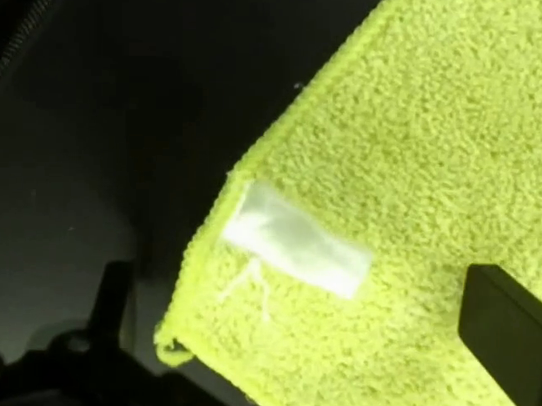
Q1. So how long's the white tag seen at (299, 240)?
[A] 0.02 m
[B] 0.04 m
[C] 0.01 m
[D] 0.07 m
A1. [B]

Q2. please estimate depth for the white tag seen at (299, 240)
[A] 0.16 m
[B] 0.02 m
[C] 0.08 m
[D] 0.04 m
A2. [A]

